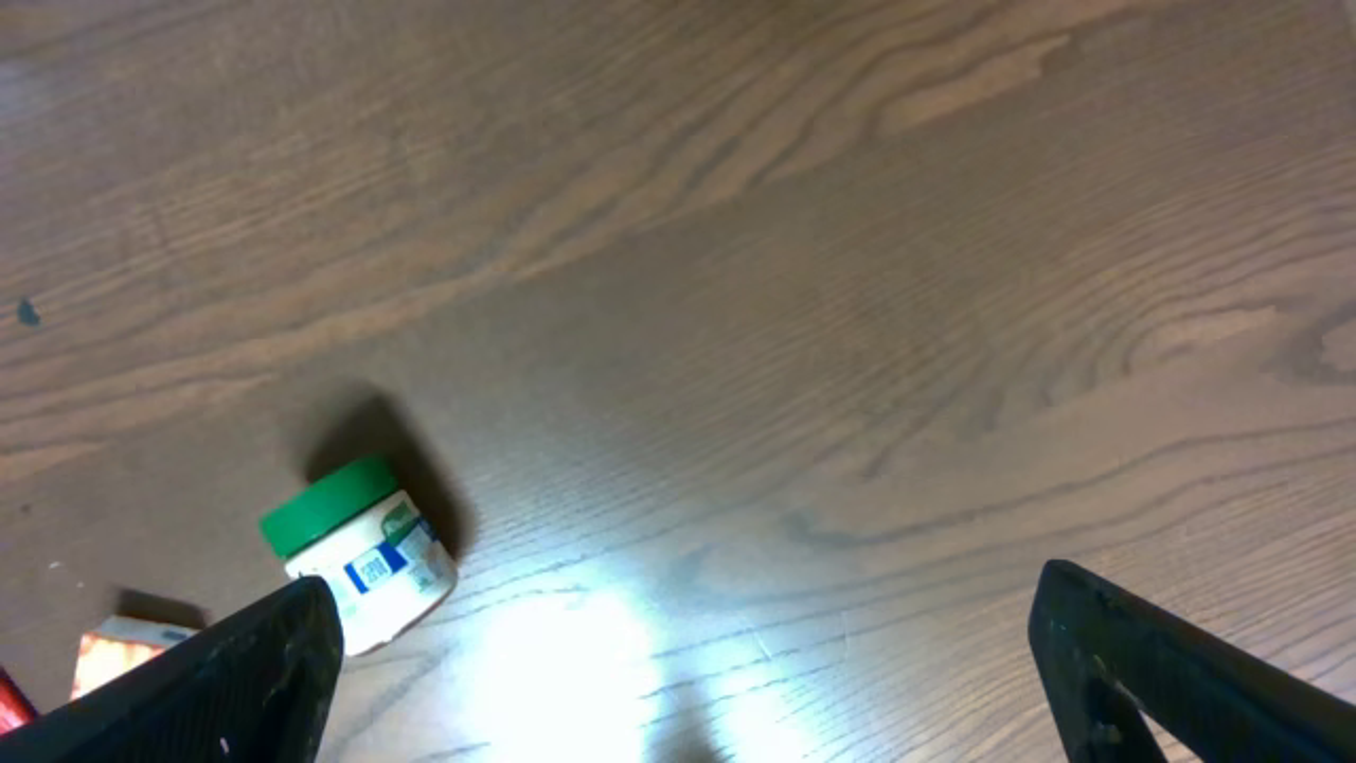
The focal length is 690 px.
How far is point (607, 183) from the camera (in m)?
0.384
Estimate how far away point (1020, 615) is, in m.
0.410
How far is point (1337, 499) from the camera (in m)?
0.414
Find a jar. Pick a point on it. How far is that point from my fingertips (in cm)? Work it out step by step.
Where the fingertips would meet: pixel (670, 631), depth ≈ 9.5 cm
Jar: pixel (350, 537), depth ≈ 32.2 cm
Forward = object depth - fingertip depth = 32.2 - 9.5 = 22.7 cm
Right of the fingertips ≈ -15.1 cm
Down from the fingertips ≈ 4.0 cm
Distance = sqrt(forward^2 + right^2 + down^2) = sqrt(22.7^2 + (-15.1)^2 + 4.0^2) = 27.6 cm
